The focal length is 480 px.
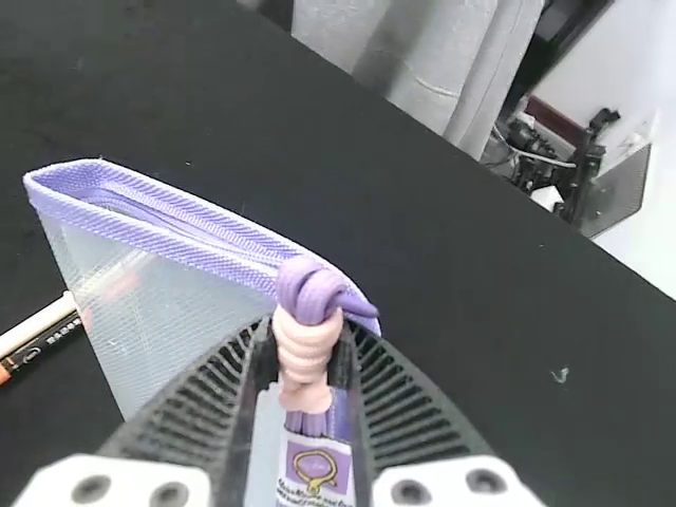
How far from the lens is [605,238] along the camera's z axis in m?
1.165

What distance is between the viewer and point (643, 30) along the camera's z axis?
1413mm

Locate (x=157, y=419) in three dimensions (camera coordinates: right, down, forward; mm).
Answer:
(-34, 34, 95)

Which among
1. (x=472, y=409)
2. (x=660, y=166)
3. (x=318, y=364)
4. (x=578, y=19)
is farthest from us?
(x=578, y=19)

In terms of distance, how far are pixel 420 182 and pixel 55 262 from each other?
0.333 metres

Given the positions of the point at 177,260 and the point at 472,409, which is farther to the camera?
the point at 472,409

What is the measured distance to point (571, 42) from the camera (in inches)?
61.94

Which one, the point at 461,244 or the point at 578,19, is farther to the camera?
the point at 578,19

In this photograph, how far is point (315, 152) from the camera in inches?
18.48

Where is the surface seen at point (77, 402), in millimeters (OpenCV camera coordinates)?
(-168, 102, 318)

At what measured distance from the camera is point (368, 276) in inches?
16.56

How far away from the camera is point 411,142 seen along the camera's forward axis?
512 millimetres

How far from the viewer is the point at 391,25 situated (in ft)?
2.315

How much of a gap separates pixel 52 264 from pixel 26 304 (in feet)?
0.110

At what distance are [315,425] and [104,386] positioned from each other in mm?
242

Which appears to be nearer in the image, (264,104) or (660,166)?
(264,104)

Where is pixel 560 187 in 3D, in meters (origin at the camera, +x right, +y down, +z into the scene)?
(0.672, -0.182, 1.415)

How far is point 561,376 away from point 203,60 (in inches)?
17.89

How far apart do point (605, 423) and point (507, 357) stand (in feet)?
0.335

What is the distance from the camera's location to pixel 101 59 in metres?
0.451

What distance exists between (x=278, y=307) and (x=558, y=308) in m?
0.408

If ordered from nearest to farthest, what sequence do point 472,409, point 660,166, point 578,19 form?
1. point 472,409
2. point 660,166
3. point 578,19

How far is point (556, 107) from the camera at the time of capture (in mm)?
1666
